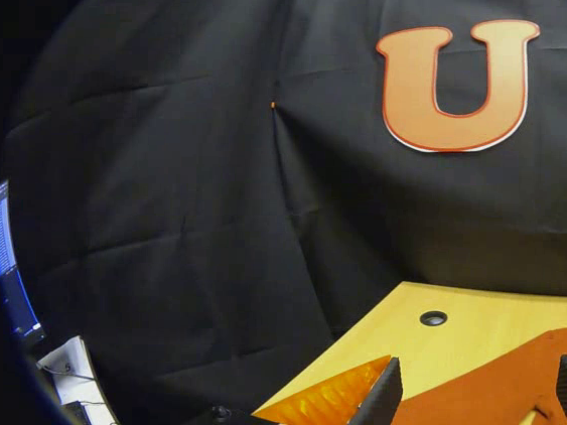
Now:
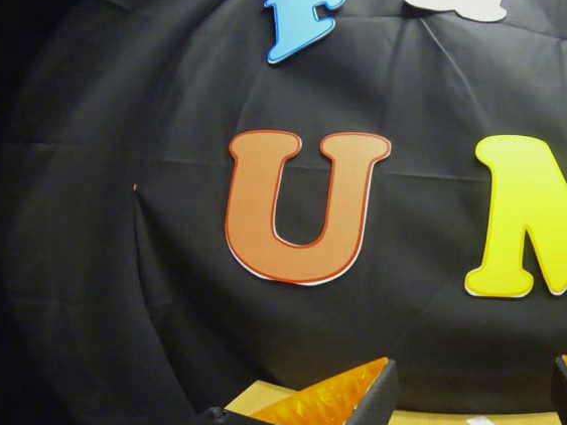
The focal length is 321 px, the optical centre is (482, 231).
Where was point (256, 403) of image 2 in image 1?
[402, 288]
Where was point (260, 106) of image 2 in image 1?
[397, 15]
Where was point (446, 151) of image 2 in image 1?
out of view
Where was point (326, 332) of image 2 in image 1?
[490, 197]
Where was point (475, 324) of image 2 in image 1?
out of view
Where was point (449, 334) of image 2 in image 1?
out of view
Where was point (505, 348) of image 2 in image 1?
out of view
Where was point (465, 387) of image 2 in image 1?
out of view
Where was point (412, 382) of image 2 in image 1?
out of view
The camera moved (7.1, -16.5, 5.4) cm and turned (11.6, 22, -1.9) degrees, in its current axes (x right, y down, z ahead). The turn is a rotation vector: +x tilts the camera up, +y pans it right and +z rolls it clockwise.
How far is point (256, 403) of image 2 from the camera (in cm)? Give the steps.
In image 1: (402, 288)
Lens distortion: too large to triangulate
Depth ≈ 46.4 cm
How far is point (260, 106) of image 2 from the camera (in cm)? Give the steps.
In image 1: (397, 15)
Lens distortion: too large to triangulate
Depth ≈ 50.5 cm
